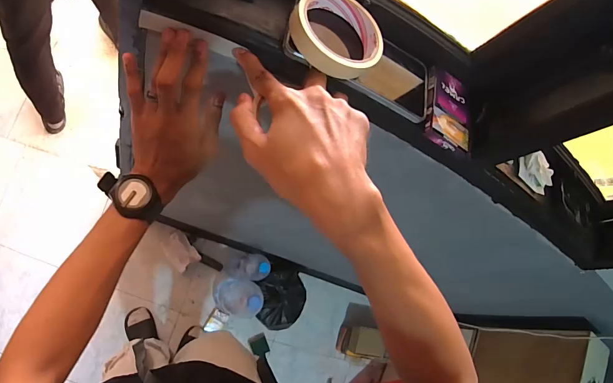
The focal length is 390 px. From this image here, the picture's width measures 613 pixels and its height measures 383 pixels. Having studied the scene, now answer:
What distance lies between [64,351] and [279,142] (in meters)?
0.28

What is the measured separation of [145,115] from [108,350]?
112.0 centimetres

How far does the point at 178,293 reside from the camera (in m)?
1.31

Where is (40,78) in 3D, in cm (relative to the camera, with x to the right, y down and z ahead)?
(-81.0, -39.2, 98.1)

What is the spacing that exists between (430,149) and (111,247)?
36.7 centimetres

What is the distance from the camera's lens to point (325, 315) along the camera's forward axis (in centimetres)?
151.7

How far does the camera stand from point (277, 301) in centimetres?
138.1

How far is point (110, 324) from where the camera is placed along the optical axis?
1159 mm

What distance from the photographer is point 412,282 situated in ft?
1.01

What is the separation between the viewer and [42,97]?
1049 millimetres

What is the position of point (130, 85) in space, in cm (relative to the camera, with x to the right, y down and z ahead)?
(-18.3, -11.9, 37.6)

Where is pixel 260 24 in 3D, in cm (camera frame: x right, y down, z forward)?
(-3.6, -16.3, 35.4)

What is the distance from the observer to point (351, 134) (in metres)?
0.31

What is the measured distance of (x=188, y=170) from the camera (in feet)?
1.34

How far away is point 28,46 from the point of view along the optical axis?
835 mm
